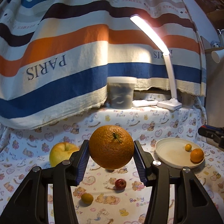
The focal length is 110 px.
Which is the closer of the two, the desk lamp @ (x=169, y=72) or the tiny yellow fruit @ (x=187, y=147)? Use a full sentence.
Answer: For the desk lamp @ (x=169, y=72) versus the tiny yellow fruit @ (x=187, y=147), closer to the camera is the tiny yellow fruit.
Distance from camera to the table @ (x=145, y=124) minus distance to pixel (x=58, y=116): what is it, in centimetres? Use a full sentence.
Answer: The offset in depth of the table @ (x=145, y=124) relative to pixel (x=58, y=116) is 10.2 centimeters.
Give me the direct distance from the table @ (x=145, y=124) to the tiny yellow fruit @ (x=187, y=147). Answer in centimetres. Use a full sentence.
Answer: The actual distance between the table @ (x=145, y=124) and the tiny yellow fruit @ (x=187, y=147) is close to 19.6 centimeters.
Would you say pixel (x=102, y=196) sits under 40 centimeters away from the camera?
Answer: yep
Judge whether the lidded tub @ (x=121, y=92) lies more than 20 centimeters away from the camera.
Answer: yep
